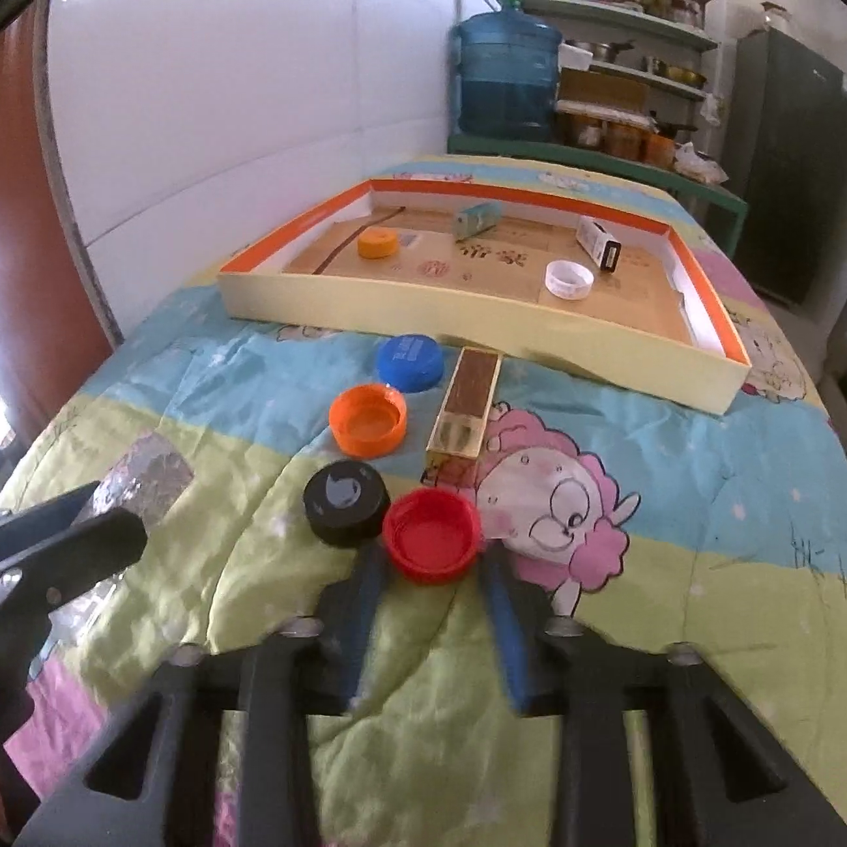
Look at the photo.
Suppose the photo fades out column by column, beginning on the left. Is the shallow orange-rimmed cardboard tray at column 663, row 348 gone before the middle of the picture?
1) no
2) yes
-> 1)
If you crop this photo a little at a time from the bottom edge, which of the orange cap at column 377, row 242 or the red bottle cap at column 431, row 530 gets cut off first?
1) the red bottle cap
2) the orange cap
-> 1)
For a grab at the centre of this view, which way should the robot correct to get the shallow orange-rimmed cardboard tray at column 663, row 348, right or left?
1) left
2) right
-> 2)
